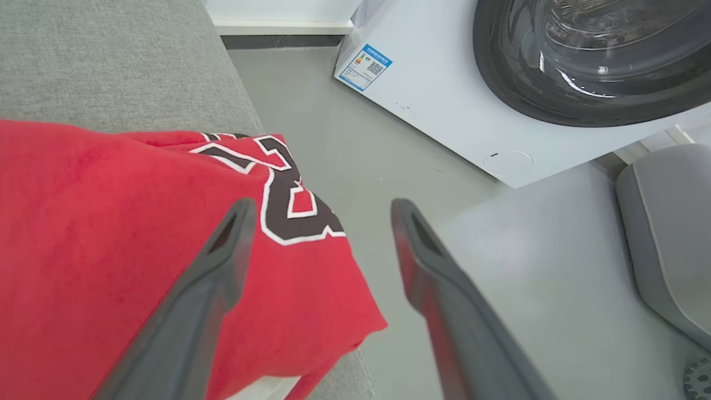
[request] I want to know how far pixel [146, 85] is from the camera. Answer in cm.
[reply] 17.5
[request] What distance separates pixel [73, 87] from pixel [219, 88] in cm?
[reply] 7.9
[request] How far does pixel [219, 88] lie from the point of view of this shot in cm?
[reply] 20.6
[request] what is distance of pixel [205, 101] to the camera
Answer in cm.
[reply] 19.6
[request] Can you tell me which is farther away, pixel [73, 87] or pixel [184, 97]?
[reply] pixel [184, 97]
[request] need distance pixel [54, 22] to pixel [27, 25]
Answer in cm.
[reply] 1.2
